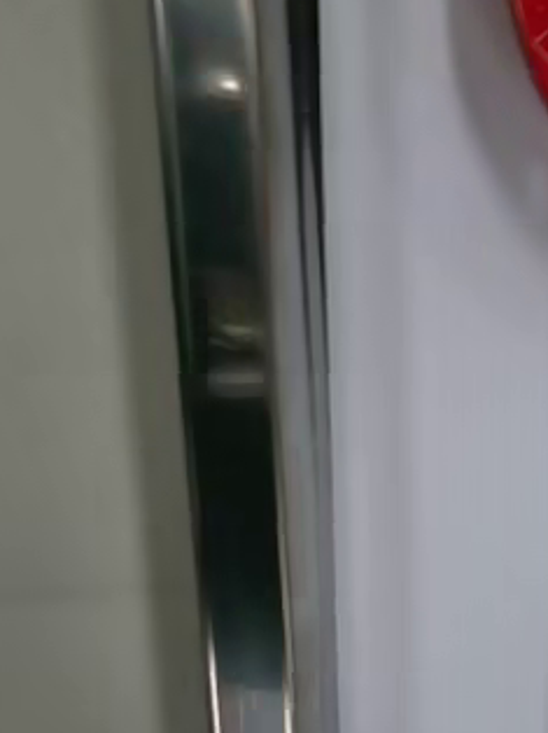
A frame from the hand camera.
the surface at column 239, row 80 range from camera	10.4 cm
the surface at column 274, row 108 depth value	10.9 cm
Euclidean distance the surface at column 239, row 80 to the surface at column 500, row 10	4.1 cm
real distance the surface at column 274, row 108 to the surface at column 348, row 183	2.2 cm
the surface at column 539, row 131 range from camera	12.8 cm
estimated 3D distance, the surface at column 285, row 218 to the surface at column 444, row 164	2.7 cm
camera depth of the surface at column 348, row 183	12.7 cm
